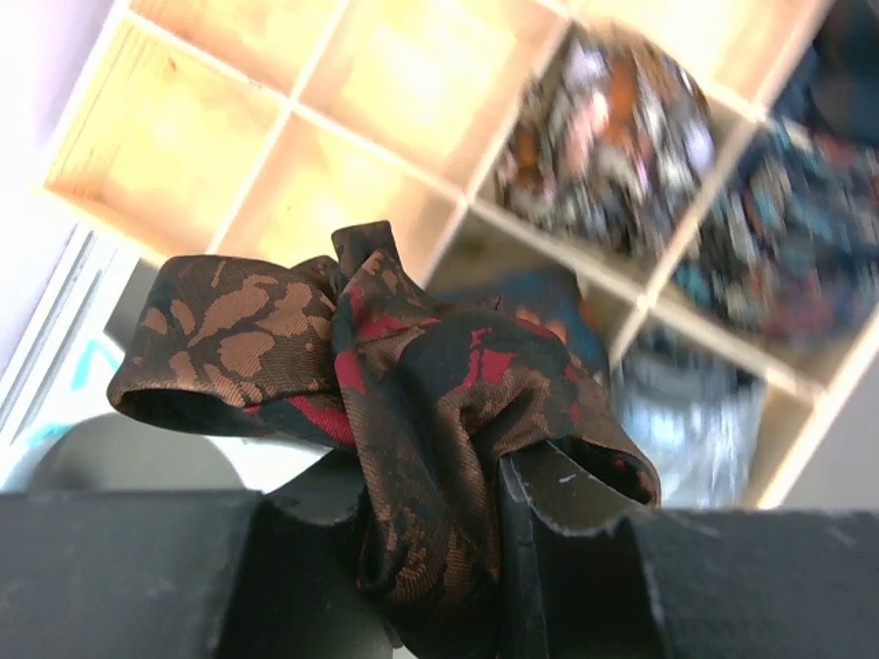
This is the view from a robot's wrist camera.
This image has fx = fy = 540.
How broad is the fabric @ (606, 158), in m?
0.098 meters
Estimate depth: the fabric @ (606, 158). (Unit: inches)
9.6 inches
